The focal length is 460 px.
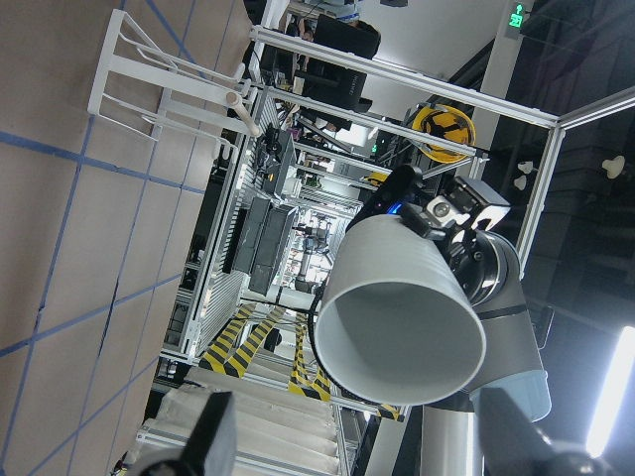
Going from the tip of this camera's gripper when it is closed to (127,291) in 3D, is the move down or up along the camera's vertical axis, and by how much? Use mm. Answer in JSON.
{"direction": "down", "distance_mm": 42}

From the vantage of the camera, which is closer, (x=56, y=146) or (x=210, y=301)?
(x=56, y=146)

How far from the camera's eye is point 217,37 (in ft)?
3.31

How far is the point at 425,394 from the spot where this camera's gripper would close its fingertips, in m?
0.12

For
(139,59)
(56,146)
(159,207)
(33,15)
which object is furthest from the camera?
(159,207)

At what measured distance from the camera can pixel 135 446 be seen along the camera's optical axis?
1.35 metres

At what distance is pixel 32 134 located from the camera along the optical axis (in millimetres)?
474

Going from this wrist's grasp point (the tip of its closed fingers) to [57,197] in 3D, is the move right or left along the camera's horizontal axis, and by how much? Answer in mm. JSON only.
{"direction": "left", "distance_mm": 330}

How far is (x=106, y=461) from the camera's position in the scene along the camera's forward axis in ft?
3.55

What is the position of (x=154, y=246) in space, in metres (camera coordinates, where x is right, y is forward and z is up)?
(-0.356, 0.987, -0.014)

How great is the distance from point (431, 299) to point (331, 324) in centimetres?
6.6

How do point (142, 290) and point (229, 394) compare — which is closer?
point (229, 394)

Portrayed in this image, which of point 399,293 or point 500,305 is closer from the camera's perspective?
point 399,293

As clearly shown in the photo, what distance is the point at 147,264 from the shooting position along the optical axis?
97.6 cm

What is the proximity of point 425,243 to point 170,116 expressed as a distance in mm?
709

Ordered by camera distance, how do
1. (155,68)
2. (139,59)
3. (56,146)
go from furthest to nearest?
(139,59) > (155,68) > (56,146)

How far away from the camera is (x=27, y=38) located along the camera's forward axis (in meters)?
0.43

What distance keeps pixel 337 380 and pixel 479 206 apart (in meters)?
0.14

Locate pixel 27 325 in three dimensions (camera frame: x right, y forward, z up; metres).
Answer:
(-0.365, 0.571, -0.107)

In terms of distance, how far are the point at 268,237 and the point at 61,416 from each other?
1375 millimetres

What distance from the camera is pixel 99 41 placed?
1.799 ft

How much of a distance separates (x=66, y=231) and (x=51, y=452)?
40.3 centimetres

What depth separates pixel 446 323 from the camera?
281 millimetres

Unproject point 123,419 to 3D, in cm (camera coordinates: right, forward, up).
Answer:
(-48.6, 113.6, -44.6)

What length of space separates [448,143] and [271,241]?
870 mm

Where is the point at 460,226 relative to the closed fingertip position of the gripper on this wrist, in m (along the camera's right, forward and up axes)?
(0.078, 0.135, 0.066)

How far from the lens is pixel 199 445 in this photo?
0.12 m
